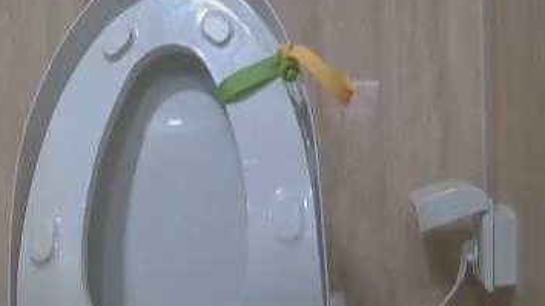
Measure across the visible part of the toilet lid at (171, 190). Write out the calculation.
Physical size ≈ 37.0 cm
Endpoints: (14, 198), (317, 183)
Size in the image = √((317 - 14)² + (198 - 183)²) = 303 px
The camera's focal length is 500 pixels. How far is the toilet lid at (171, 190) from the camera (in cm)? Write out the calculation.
Distance = focal length · physical size / size in the image = 500 · 37.0 / 303 = 61.1 cm
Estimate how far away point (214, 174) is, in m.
0.65
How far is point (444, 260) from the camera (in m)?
0.90
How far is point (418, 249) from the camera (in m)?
0.91
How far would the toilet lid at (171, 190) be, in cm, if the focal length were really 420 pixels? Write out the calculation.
Distance = focal length · physical size / size in the image = 420 · 37.0 / 303 = 51.3 cm
